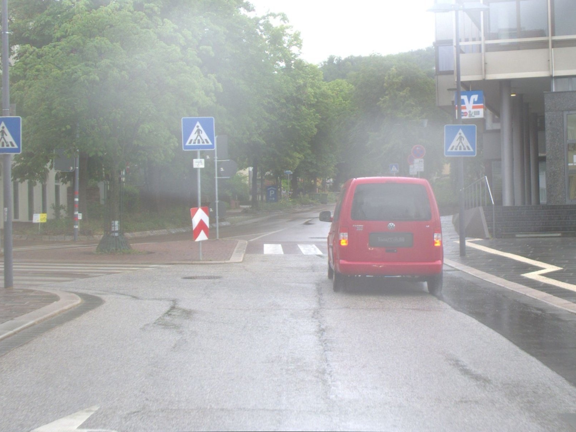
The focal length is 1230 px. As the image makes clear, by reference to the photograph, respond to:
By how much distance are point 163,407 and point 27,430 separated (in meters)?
1.10

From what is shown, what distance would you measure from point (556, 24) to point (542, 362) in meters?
42.0

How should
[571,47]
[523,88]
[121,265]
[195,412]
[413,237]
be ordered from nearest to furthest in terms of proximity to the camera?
[195,412]
[413,237]
[121,265]
[571,47]
[523,88]

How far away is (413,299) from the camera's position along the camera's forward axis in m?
18.5

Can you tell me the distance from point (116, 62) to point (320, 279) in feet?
29.7

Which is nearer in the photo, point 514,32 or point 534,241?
point 534,241

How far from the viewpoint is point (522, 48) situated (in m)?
47.4

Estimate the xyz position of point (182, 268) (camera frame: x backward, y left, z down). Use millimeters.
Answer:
(-25405, 2175, 1075)

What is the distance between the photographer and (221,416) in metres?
8.59

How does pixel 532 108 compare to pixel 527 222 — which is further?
pixel 532 108

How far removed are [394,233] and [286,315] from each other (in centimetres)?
340

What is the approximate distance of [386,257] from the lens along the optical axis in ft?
60.9

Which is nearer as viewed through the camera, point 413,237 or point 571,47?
point 413,237

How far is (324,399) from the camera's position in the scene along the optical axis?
9378 mm

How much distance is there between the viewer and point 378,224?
60.9 feet

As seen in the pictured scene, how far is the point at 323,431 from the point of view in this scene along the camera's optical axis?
26.5ft

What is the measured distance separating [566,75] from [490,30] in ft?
32.4

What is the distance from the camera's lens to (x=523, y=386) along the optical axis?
33.1ft

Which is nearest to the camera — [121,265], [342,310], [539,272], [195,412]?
[195,412]

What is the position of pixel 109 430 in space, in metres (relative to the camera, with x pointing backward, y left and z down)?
(-8.11, 1.18, 1.40)

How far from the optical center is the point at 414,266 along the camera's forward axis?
18.5 m

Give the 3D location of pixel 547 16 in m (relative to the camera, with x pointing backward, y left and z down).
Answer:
(-51.59, -10.82, -8.27)

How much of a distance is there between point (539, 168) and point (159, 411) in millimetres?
49229
